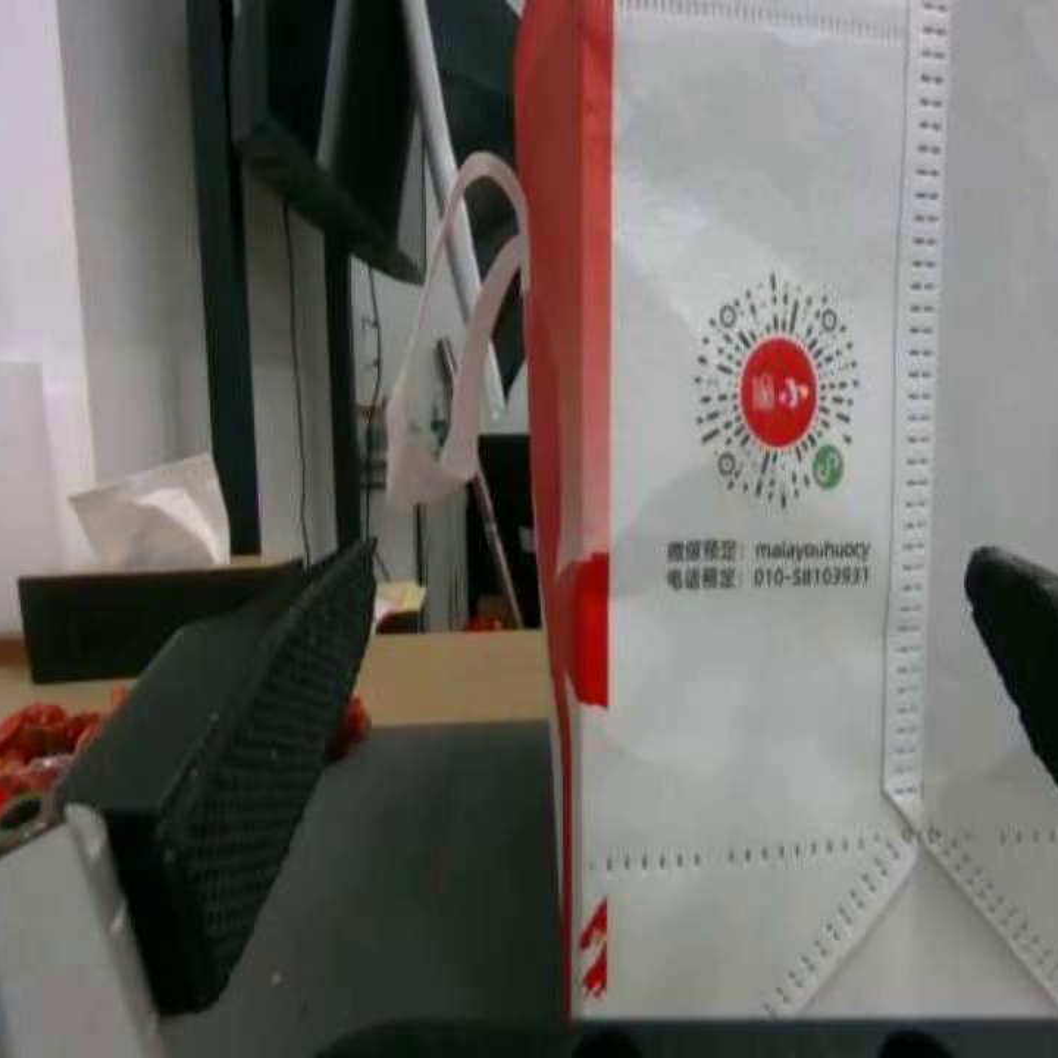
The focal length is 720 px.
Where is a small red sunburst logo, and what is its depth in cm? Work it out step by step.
Pixel: (776, 384)
Opposite edges: (695, 381), (853, 400)
Span in the image = sqrt((853 - 695)**2 + (400 - 381)**2) = 159 px
Actual span ~ 3.9 cm
Depth = focal length * actual span / span in the image = 720 * 3.9 / 159 = 17.7 cm
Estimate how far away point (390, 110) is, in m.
1.133
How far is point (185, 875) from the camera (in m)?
0.072
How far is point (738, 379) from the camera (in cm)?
17.4
